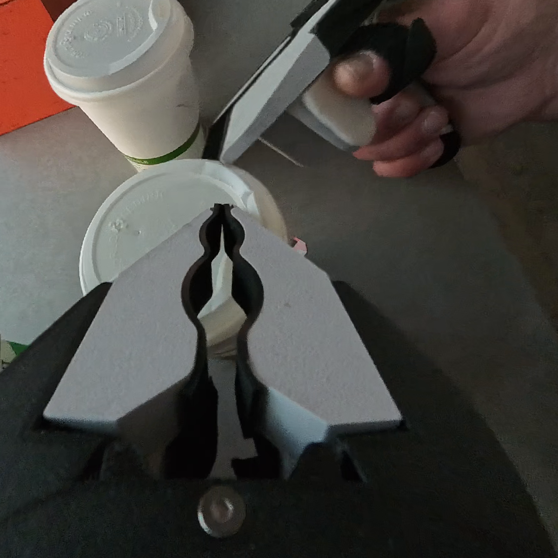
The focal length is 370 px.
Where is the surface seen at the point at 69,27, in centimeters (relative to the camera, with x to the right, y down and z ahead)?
(-12.5, -15.0, 19.6)

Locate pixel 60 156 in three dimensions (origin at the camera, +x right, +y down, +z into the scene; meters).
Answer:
(-0.201, -0.112, 0.308)

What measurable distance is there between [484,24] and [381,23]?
5.3cm

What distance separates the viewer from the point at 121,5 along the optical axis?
19.9cm

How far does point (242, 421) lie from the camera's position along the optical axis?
0.22 metres

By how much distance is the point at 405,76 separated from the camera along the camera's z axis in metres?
0.18

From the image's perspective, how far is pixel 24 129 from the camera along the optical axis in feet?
1.05

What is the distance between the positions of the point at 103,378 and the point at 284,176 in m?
0.25

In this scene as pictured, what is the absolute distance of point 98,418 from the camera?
6.2cm

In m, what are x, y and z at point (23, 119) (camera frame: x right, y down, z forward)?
(-0.244, -0.152, 0.314)

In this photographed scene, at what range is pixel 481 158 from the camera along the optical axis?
151.5 cm

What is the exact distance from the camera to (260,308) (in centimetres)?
8.9

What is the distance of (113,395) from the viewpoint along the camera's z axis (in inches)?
2.60

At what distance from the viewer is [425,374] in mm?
79
